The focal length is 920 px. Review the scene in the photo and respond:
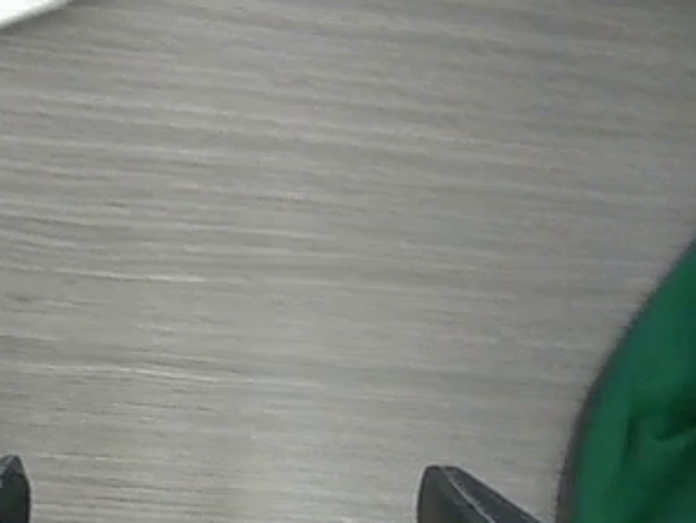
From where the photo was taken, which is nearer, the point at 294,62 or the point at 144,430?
the point at 144,430

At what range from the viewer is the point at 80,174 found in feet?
1.141

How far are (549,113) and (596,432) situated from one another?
0.133m

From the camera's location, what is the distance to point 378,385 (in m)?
0.352

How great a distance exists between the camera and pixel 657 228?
0.396 metres

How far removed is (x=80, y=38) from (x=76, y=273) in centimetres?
9.4

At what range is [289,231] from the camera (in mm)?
360

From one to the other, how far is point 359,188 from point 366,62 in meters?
0.054

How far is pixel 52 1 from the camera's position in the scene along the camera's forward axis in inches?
13.80

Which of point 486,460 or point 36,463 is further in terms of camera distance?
point 486,460

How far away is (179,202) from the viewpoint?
353mm

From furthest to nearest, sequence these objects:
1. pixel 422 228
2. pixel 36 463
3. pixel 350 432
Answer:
pixel 422 228 → pixel 350 432 → pixel 36 463

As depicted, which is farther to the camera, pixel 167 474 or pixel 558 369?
pixel 558 369

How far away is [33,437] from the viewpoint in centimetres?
31.9

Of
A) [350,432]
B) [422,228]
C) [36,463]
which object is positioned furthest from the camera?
[422,228]

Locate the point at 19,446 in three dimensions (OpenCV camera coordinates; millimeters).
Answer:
(-118, 66, 317)

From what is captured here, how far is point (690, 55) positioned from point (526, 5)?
0.245 feet

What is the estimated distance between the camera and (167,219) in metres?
0.351

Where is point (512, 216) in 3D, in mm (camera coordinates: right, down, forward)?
(65, -17, 383)

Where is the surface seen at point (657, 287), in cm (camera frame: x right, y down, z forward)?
(12.5, 1.1, 38.9)

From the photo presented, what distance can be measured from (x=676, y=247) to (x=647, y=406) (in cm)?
7.1

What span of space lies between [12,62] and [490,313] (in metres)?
0.210

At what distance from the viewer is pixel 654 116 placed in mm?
409
